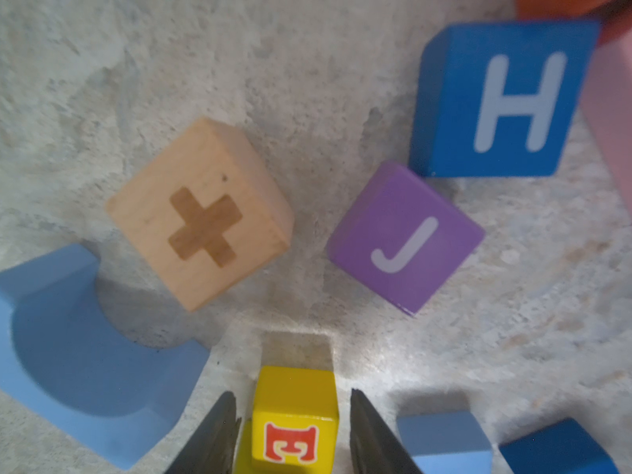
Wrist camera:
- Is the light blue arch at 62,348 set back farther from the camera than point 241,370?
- no
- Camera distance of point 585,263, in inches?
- 3.5in.
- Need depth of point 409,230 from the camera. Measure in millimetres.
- Around 70mm.
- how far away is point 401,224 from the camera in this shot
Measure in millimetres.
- About 70mm.
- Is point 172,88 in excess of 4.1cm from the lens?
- yes
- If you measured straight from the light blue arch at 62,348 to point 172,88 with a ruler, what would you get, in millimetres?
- Close to 80mm.
